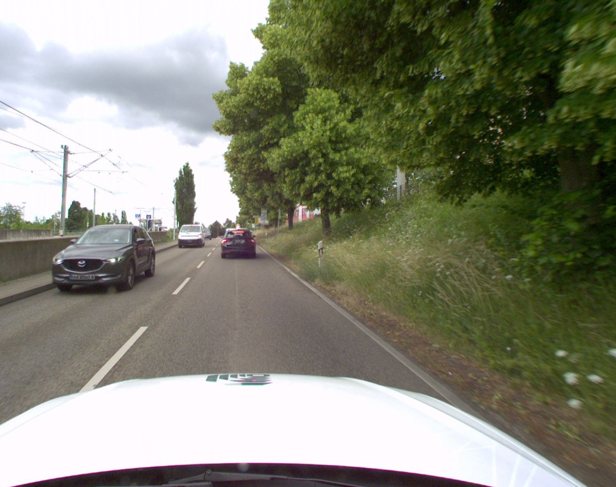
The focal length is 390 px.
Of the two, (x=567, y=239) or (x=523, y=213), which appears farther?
(x=523, y=213)

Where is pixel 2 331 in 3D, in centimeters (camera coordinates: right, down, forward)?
(-465, 134, 524)

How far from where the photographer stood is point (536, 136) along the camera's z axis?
14.0 feet

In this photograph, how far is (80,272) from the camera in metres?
8.97

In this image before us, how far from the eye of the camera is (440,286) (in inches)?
282

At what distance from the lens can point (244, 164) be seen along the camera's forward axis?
710 inches

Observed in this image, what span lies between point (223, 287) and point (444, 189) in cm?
556

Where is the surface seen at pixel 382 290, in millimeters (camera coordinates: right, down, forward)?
(1358, 886, 8128)

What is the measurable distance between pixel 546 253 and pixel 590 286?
744 mm

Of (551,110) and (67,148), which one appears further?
(67,148)

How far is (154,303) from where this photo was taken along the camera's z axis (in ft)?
24.9

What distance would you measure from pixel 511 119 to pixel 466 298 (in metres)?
2.40

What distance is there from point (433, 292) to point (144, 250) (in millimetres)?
7934

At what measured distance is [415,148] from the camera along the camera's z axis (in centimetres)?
523

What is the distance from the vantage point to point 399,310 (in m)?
7.01

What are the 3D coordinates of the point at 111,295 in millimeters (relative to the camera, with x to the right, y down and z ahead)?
(-4602, 1217, 8484)

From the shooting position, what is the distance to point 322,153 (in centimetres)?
1624

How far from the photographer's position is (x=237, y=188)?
34536 millimetres

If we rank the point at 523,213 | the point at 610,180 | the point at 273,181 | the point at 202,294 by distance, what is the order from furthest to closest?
the point at 273,181
the point at 202,294
the point at 523,213
the point at 610,180

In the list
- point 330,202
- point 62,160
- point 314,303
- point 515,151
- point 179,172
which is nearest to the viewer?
point 515,151

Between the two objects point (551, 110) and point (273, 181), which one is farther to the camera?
point (273, 181)

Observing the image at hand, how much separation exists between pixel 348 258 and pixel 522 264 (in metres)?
5.13

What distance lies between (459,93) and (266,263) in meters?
13.1
